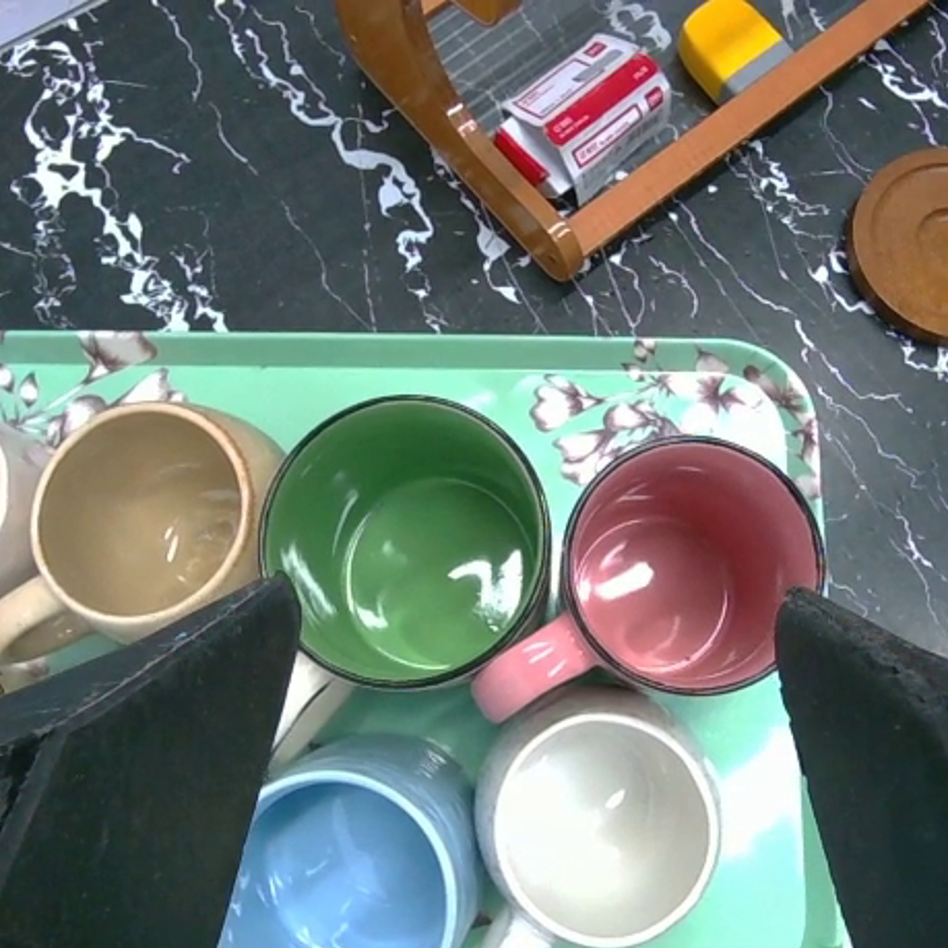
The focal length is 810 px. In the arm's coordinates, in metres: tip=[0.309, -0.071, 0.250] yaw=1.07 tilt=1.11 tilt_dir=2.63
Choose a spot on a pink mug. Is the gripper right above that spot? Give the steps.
Pink mug: at (690, 538)
Spot straight below the gripper: (530, 644)
Gap right in the picture ≈ 0.072 m
Gap up in the picture ≈ 0.054 m
Picture right, in the arm's axes = (cos(yaw), sin(yaw)) = (cos(1.07), sin(1.07)) = (0.480, 0.877)
Picture up, in the arm's axes = (-sin(yaw), cos(yaw)) = (-0.877, 0.480)
Move = gap right · picture right + gap up · picture up = 0.072 · (0.480, 0.877) + 0.054 · (-0.877, 0.480) = (-0.013, 0.089) m
Goal = tip + move = (0.309, -0.071) + (-0.013, 0.089) = (0.296, 0.018) m
Length of the move = √((-0.013)² + 0.089²) = 0.090 m
Lined up (within 0.02 m)? 0.090 ≥ 0.02, so no
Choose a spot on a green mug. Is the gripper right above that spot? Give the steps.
Green mug: at (405, 517)
Spot straight below the gripper: (530, 644)
Gap right in the picture ≈ -0.058 m
Gap up in the picture ≈ 0.065 m
Picture right, in the arm's axes = (cos(yaw), sin(yaw)) = (cos(1.07), sin(1.07)) = (0.480, 0.877)
Picture up, in the arm's axes = (-sin(yaw), cos(yaw)) = (-0.877, 0.480)
Move = gap right · picture right + gap up · picture up = -0.058 · (0.480, 0.877) + 0.065 · (-0.877, 0.480) = (-0.085, -0.020) m
Goal = tip + move = (0.309, -0.071) + (-0.085, -0.020) = (0.224, -0.091) m
Length of the move = √((-0.085)² + (-0.020)²) = 0.087 m
Lined up (within 0.02 m)? 0.087 ≥ 0.02, so no
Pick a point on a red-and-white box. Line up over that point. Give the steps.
Red-and-white box: at (577, 122)
Spot straight below the gripper: (530, 644)
Gap right in the picture ≈ 0.022 m
Gap up in the picture ≈ 0.258 m
Picture right, in the arm's axes = (cos(yaw), sin(yaw)) = (cos(1.07), sin(1.07)) = (0.480, 0.877)
Picture up, in the arm's axes = (-sin(yaw), cos(yaw)) = (-0.877, 0.480)
Move = gap right · picture right + gap up · picture up = 0.022 · (0.480, 0.877) + 0.258 · (-0.877, 0.480) = (-0.216, 0.143) m
Goal = tip + move = (0.309, -0.071) + (-0.216, 0.143) = (0.093, 0.072) m
Length of the move = √((-0.216)² + 0.143²) = 0.259 m
Lined up already (within 0.02 m)? 0.259 ≥ 0.02, so no
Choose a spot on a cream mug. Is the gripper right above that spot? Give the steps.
Cream mug: at (149, 494)
Spot straight below the gripper: (530, 644)
Gap right in the picture ≈ -0.174 m
Gap up in the picture ≈ 0.071 m
Picture right, in the arm's axes = (cos(yaw), sin(yaw)) = (cos(1.07), sin(1.07)) = (0.480, 0.877)
Picture up, in the arm's axes = (-sin(yaw), cos(yaw)) = (-0.877, 0.480)
Move = gap right · picture right + gap up · picture up = -0.174 · (0.480, 0.877) + 0.071 · (-0.877, 0.480) = (-0.146, -0.119) m
Goal = tip + move = (0.309, -0.071) + (-0.146, -0.119) = (0.163, -0.190) m
Length of the move = √((-0.146)² + (-0.119)²) = 0.188 m
Lined up (within 0.02 m)? 0.188 ≥ 0.02, so no
